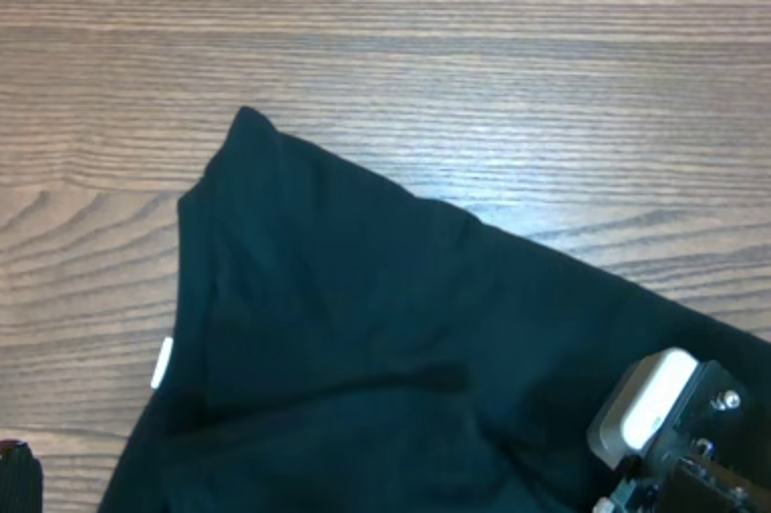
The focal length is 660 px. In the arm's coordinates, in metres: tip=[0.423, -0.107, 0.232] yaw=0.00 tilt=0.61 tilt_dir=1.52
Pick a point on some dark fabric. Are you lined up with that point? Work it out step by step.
Dark fabric: at (359, 469)
Spot straight below the gripper: (334, 390)
Gap right in the image: about 0.013 m
Gap up in the image: about -0.038 m
Image right, in the arm's axes = (cos(yaw), sin(yaw)) = (cos(0.00), sin(0.00)) = (1.000, 0.000)
Image up, in the arm's axes = (-sin(yaw), cos(yaw)) = (0.000, 1.000)
Move = gap right * image right + gap up * image up = 0.013 * (1.000, 0.000) + (-0.038) * (0.000, 1.000) = (0.013, -0.038) m
Goal = tip + move = (0.423, -0.107) + (0.013, -0.038) = (0.436, -0.145) m
Distance to move = sqrt(0.013^2 + (-0.038)^2) = 0.040 m
Lined up (within 0.02 m)? 0.040 >= 0.02, so no
